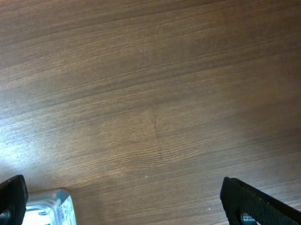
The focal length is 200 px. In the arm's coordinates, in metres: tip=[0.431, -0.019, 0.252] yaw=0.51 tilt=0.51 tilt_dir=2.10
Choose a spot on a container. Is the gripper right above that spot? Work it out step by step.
Container: pixel (52, 209)
Where the gripper would land: (131, 143)
Offset right in the picture ≈ -0.108 m
Offset up in the picture ≈ -0.086 m
Picture right, in the arm's axes = (cos(yaw), sin(yaw)) = (cos(0.51), sin(0.51)) = (0.873, 0.488)
Picture up, in the arm's axes = (-sin(yaw), cos(yaw)) = (-0.488, 0.873)
Move = offset right × picture right + offset up × picture up = -0.108 × (0.873, 0.488) + (-0.086) × (-0.488, 0.873) = (-0.052, -0.128) m
New position = tip + move = (0.431, -0.019) + (-0.052, -0.128) = (0.379, -0.147) m
Length of the move = √((-0.052)² + (-0.128)²) = 0.138 m
Lined up (within 0.02 m)? 0.138 ≥ 0.02, so no
